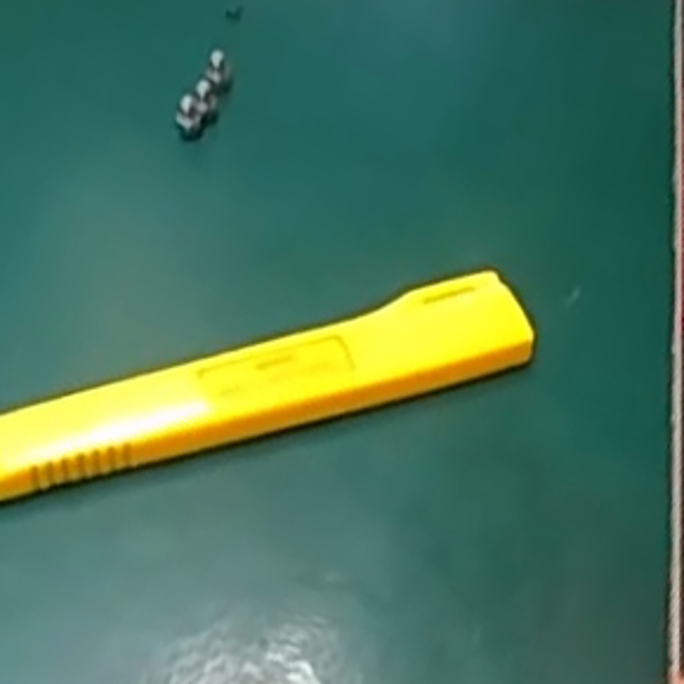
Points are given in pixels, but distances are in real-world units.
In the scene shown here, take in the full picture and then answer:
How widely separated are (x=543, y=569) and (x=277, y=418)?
0.195ft

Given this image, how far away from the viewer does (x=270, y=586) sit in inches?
10.41

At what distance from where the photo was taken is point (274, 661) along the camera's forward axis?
255 millimetres

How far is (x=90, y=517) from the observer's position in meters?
0.277

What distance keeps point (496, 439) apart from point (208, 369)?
0.195 ft

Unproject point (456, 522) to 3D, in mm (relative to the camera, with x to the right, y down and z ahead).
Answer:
(22, 35, 276)

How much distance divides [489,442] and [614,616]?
0.141 ft

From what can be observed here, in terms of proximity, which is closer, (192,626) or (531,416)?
(192,626)

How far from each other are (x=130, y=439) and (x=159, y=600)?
3.2cm

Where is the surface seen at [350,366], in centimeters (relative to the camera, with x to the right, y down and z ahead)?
(0.2, 0.5, 29.1)

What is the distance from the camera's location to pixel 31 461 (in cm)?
27.2

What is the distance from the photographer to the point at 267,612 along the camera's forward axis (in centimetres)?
26.1

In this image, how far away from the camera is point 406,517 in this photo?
0.275 meters

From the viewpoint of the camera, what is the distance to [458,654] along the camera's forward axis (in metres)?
0.259

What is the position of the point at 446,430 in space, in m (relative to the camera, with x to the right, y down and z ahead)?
(0.021, 0.018, 0.289)

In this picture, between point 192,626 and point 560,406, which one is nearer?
point 192,626

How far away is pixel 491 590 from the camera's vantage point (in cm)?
26.9

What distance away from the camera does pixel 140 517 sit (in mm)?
276

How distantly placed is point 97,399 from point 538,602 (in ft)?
0.305

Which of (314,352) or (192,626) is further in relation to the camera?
(314,352)

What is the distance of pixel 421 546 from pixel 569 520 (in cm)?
3.1
